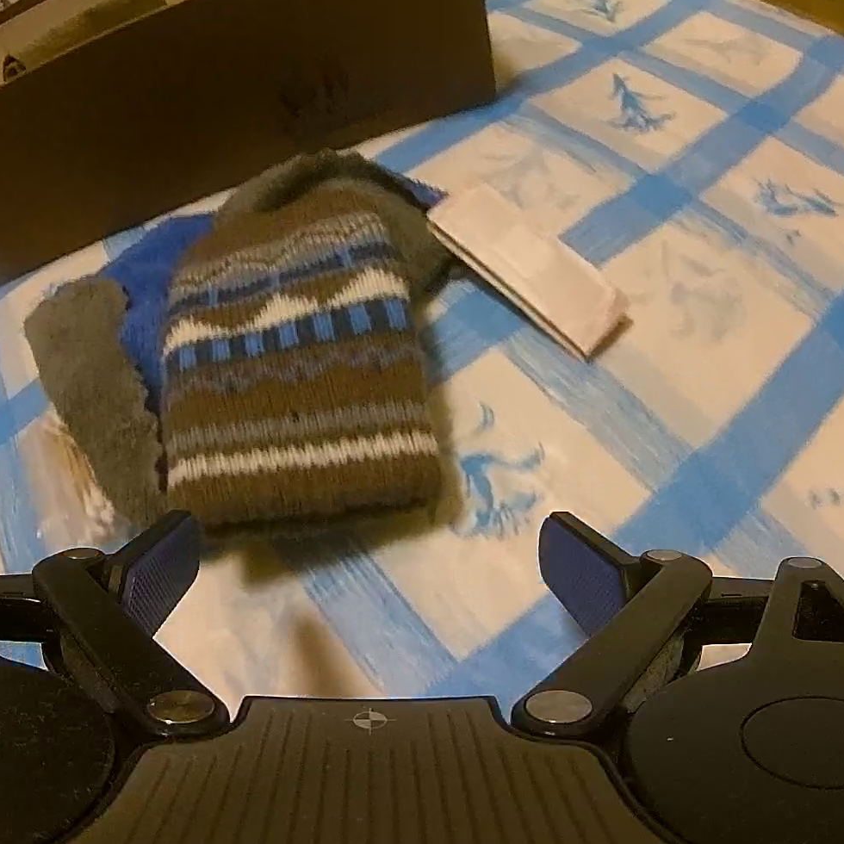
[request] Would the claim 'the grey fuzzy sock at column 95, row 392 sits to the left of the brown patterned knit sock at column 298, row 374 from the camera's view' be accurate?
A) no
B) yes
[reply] B
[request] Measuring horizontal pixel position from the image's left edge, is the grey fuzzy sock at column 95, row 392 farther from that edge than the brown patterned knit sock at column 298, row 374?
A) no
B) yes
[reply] A
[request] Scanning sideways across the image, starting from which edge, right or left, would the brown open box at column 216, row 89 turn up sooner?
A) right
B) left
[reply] B
